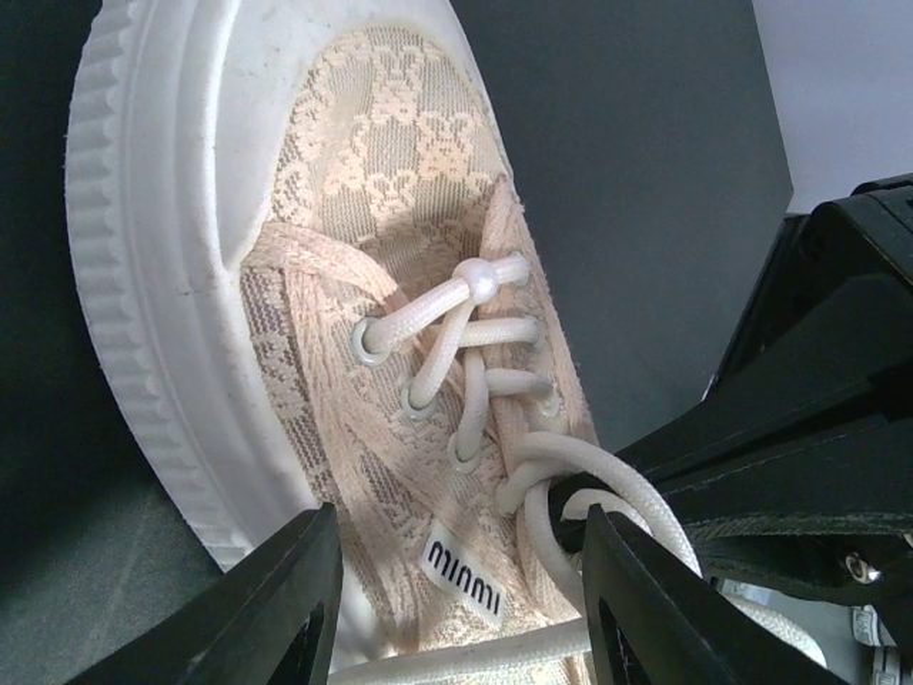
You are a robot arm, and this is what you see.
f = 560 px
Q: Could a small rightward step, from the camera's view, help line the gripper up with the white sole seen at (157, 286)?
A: No
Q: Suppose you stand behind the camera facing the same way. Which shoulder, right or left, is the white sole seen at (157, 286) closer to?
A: Left
